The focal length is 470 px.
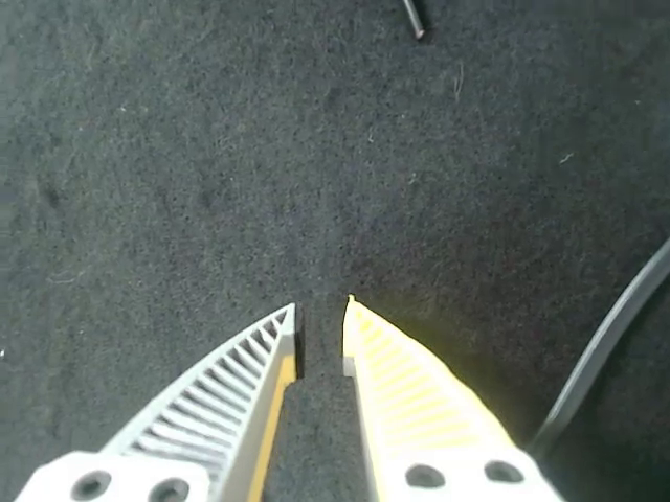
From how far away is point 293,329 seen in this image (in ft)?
0.370

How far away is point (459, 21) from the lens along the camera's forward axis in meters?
0.129

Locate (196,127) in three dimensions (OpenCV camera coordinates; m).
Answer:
(-0.041, -0.038, 0.154)

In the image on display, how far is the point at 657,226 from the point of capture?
0.374ft

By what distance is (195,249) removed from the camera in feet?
0.504

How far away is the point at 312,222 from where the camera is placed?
0.464 ft

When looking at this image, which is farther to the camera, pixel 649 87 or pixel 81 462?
pixel 649 87

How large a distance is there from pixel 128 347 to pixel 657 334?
0.505 feet

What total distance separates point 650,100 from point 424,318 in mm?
77

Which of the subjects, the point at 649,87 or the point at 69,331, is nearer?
the point at 649,87

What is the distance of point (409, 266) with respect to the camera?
0.434 feet

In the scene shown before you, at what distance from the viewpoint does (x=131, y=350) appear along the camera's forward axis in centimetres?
16.1

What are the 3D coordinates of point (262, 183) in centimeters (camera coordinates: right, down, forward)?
(-1.9, -1.9, 14.7)

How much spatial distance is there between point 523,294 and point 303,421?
0.072 m

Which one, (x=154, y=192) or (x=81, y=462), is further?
(x=154, y=192)

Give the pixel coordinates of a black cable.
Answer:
(597, 355)

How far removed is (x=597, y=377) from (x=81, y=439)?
164 mm

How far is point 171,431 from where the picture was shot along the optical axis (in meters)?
0.083
